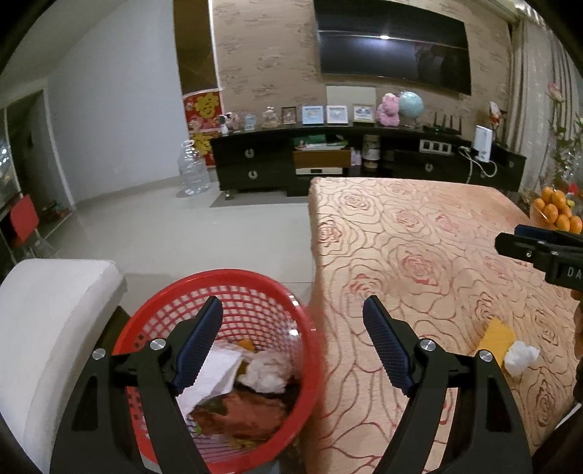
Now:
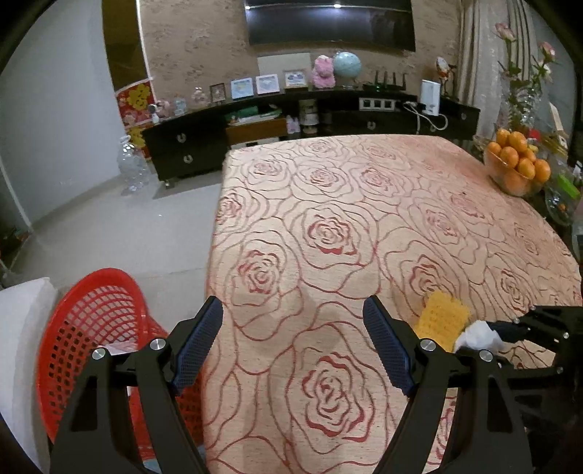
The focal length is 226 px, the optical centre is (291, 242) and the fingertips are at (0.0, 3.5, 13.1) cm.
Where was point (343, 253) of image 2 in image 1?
[429, 284]
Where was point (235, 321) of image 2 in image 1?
[352, 329]
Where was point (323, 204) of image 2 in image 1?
[410, 242]
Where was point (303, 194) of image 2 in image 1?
[393, 231]
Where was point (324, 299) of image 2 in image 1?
[419, 317]
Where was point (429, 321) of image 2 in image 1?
[486, 340]
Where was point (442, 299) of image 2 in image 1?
[495, 325]
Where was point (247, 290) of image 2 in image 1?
[359, 305]
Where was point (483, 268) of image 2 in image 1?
[523, 306]
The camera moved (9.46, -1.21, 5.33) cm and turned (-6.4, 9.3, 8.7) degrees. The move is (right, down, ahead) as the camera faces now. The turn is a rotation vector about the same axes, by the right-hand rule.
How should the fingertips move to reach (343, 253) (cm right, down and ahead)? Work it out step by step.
Match in image 1: (429, 284)
Lens distortion: too large to triangulate
Depth ≈ 25.1 cm
Right of the camera = (x - centre x) · depth / focal length = (343 - 291) · 25.1 / 226 = 5.8 cm
Down from the camera = (y - centre y) · depth / focal length = (253 - 242) · 25.1 / 226 = 1.2 cm
Offset = (right, down, depth) - fingertips = (5.8, 1.2, 25.1) - (0.0, 3.5, 13.1) = (5.8, -2.3, 12.0) cm
Between the fingers? no
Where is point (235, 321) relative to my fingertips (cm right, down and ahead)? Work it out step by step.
Match in image 1: (352, 329)
Lens distortion: too large to triangulate
Depth ≈ 20.1 cm
Right of the camera ≈ -5.3 cm
Down from the camera ≈ 7.5 cm
Offset = (right, down, depth) - fingertips = (-5.3, 7.5, 20.1) - (0.0, 3.5, 13.1) = (-5.3, 4.0, 7.0) cm
Between the fingers? no
